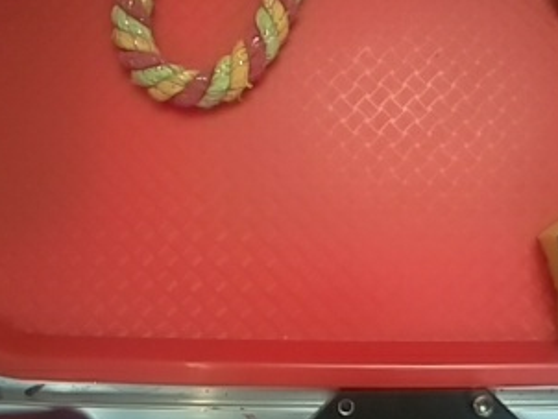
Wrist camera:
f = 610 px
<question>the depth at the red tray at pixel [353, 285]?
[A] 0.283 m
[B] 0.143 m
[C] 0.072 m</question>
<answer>A</answer>
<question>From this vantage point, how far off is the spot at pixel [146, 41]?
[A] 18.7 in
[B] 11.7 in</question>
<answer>B</answer>
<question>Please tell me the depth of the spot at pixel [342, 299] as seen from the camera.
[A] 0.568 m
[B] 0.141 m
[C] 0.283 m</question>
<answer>C</answer>
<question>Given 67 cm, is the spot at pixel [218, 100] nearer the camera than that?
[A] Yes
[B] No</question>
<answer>A</answer>
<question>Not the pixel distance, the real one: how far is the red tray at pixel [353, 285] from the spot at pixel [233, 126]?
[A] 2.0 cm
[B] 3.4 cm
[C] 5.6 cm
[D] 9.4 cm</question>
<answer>D</answer>
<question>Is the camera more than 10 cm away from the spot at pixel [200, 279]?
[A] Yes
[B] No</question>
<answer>A</answer>
